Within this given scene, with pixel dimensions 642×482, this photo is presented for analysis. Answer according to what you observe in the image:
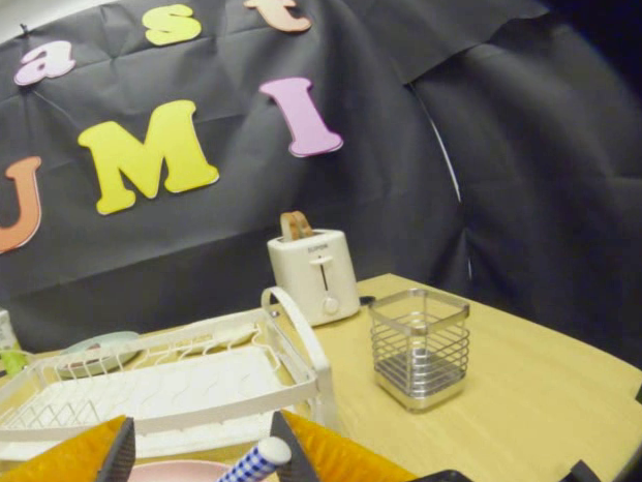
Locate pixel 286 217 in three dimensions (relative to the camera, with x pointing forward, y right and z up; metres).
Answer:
(0.658, -0.066, 0.052)

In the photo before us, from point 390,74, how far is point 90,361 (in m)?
1.25

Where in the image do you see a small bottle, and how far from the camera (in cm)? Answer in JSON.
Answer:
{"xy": [2, 329], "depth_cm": 42.0}

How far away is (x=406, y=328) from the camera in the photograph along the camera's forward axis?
0.30m

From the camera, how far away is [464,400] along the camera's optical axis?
0.27 meters

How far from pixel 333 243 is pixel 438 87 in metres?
0.75

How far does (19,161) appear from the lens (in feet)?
2.15

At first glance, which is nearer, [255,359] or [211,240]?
[255,359]

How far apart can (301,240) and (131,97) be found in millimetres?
730

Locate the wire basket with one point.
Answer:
(419, 348)

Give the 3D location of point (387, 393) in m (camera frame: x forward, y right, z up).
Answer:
(0.309, 0.081, -0.171)

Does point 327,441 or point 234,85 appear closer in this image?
point 327,441

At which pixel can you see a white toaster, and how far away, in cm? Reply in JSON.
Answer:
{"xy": [313, 272], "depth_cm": 55.4}

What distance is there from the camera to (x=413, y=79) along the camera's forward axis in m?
0.95

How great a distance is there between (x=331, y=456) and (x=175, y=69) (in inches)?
43.58

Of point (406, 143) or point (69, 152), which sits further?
point (406, 143)

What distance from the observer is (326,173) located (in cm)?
94.9

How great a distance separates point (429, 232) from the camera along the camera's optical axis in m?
1.01

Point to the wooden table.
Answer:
(523, 404)

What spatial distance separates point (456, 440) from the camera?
0.678 feet

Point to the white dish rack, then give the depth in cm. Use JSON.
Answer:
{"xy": [151, 390], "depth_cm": 36.5}

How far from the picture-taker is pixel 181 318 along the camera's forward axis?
2.615 feet
